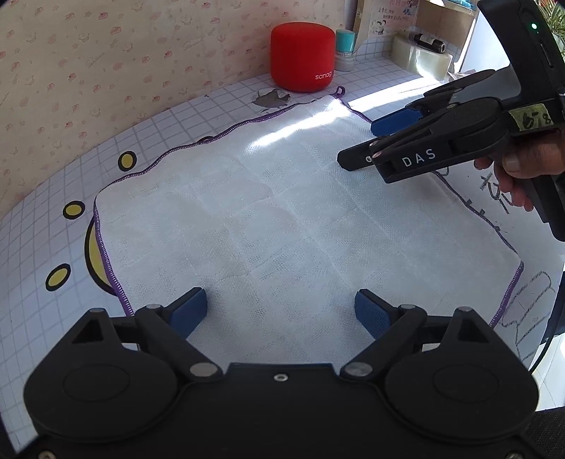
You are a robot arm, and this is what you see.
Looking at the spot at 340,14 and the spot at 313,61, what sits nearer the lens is the spot at 313,61.
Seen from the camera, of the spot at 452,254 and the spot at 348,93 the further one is the spot at 348,93.
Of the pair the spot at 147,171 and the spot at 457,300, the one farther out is the spot at 147,171.
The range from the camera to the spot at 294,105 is 0.268 m.
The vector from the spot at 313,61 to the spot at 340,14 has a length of 0.157 m.
